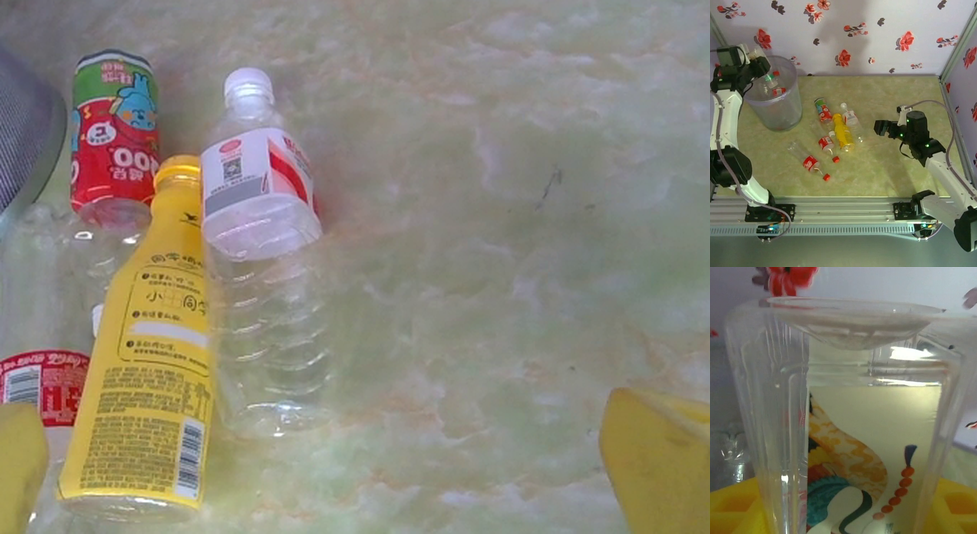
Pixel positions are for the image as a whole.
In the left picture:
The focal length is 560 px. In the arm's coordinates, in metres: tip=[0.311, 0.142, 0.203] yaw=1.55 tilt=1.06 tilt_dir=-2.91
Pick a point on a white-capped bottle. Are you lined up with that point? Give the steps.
White-capped bottle: pixel (264, 263)
Going straight down, the gripper lands at: (507, 503)
Error right in the picture ≈ -0.105 m
Error up in the picture ≈ 0.125 m
Picture right, in the arm's axes = (cos(yaw), sin(yaw)) = (cos(1.55), sin(1.55)) = (0.021, 1.000)
Picture up, in the arm's axes = (-sin(yaw), cos(yaw)) = (-1.000, 0.021)
Move = error right * picture right + error up * picture up = -0.105 * (0.021, 1.000) + 0.125 * (-1.000, 0.021) = (-0.127, -0.102) m
New position = tip + move = (0.311, 0.142) + (-0.127, -0.102) = (0.184, 0.040) m
Length of the move = sqrt((-0.127)^2 + (-0.102)^2) = 0.163 m
Lined up (within 0.02 m)? 0.163 >= 0.02, so no
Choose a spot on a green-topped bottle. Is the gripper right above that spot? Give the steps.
Green-topped bottle: pixel (110, 138)
Going straight down, the gripper lands at: (507, 503)
Error right in the picture ≈ -0.205 m
Error up in the picture ≈ 0.225 m
Picture right, in the arm's axes = (cos(yaw), sin(yaw)) = (cos(1.55), sin(1.55)) = (0.021, 1.000)
Picture up, in the arm's axes = (-sin(yaw), cos(yaw)) = (-1.000, 0.021)
Move = error right * picture right + error up * picture up = -0.205 * (0.021, 1.000) + 0.225 * (-1.000, 0.021) = (-0.229, -0.200) m
New position = tip + move = (0.311, 0.142) + (-0.229, -0.200) = (0.082, -0.058) m
Length of the move = sqrt((-0.229)^2 + (-0.200)^2) = 0.304 m
Lined up (within 0.02 m)? 0.304 >= 0.02, so no
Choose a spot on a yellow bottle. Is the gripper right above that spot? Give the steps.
Yellow bottle: pixel (151, 376)
Going straight down, the gripper lands at: (507, 503)
Error right in the picture ≈ -0.143 m
Error up in the picture ≈ 0.057 m
Picture right, in the arm's axes = (cos(yaw), sin(yaw)) = (cos(1.55), sin(1.55)) = (0.021, 1.000)
Picture up, in the arm's axes = (-sin(yaw), cos(yaw)) = (-1.000, 0.021)
Move = error right * picture right + error up * picture up = -0.143 * (0.021, 1.000) + 0.057 * (-1.000, 0.021) = (-0.060, -0.142) m
New position = tip + move = (0.311, 0.142) + (-0.060, -0.142) = (0.251, 0.000) m
Length of the move = sqrt((-0.060)^2 + (-0.142)^2) = 0.154 m
Lined up (within 0.02 m)? 0.154 >= 0.02, so no
